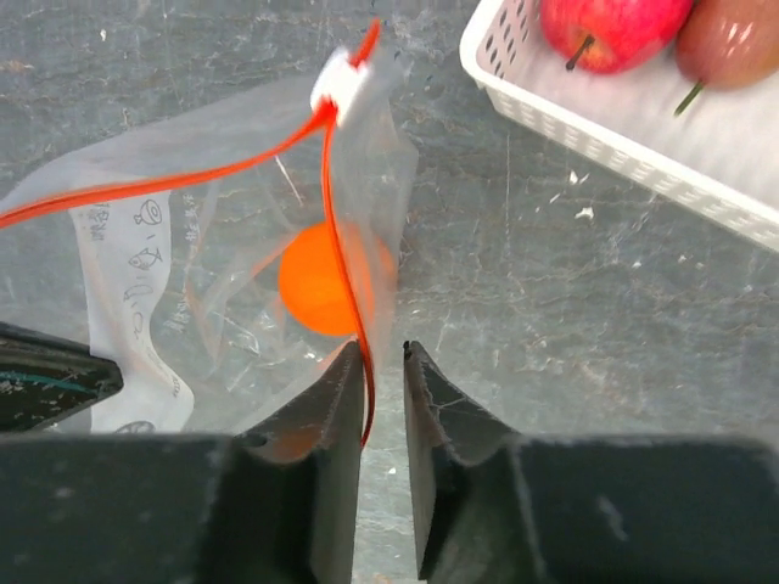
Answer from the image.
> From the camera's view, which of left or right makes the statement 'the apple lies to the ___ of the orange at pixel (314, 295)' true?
right
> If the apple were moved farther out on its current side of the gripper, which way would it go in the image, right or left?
right
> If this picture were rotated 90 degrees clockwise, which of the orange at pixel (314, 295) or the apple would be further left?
the orange
